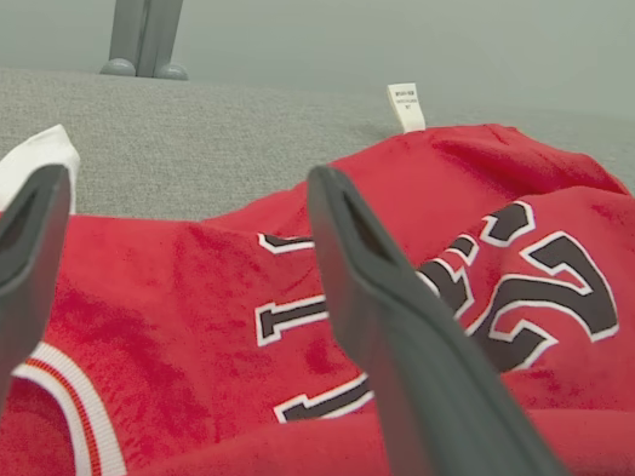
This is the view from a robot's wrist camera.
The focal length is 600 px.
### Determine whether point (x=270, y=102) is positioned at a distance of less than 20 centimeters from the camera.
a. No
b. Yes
a. No

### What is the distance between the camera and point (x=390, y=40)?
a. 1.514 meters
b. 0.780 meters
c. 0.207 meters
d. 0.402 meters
b. 0.780 meters

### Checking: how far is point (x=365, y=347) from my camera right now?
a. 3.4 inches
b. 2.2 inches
a. 3.4 inches

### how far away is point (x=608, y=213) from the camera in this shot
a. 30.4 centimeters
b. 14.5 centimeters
a. 30.4 centimeters

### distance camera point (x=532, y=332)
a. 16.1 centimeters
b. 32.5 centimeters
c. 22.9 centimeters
c. 22.9 centimeters

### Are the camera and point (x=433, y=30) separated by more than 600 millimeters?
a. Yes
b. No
a. Yes

